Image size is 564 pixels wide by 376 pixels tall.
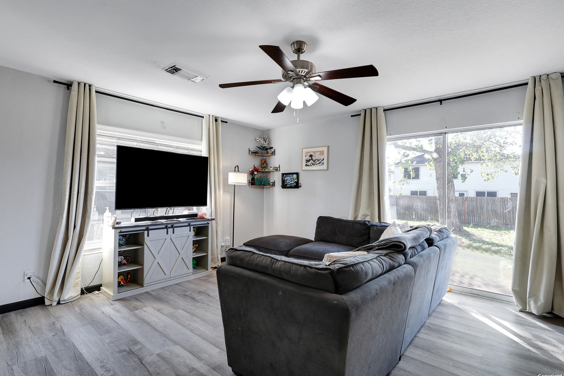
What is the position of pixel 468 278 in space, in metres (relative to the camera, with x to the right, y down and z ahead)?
(2.29, 1.12, 3.62)

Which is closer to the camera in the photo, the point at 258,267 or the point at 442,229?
the point at 258,267

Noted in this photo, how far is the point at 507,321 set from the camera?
283 centimetres

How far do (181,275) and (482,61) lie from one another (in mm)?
4142

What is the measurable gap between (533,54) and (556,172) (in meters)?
1.22

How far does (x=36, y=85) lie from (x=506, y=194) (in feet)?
17.6

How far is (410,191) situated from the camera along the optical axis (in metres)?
4.09

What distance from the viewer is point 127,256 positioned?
364 centimetres

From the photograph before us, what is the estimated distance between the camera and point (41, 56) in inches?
102

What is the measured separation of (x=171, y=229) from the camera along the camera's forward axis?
3.68 m

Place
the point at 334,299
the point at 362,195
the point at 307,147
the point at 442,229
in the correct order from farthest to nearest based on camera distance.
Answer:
the point at 307,147 > the point at 362,195 > the point at 442,229 > the point at 334,299

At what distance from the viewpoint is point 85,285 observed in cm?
345

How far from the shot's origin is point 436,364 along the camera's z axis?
82.1 inches

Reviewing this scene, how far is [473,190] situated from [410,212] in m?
0.80

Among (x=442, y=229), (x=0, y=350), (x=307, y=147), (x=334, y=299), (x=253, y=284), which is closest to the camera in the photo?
(x=334, y=299)

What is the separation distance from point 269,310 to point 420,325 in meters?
1.64

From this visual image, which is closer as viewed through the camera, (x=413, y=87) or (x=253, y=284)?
(x=253, y=284)

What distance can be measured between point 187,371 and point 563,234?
11.9 feet

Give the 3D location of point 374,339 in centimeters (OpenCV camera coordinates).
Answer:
(50, 82, 158)

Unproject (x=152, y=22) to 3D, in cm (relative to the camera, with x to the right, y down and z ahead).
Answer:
(-95, -121, 209)

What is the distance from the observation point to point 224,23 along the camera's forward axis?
210 centimetres

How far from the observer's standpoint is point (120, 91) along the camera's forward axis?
354 cm
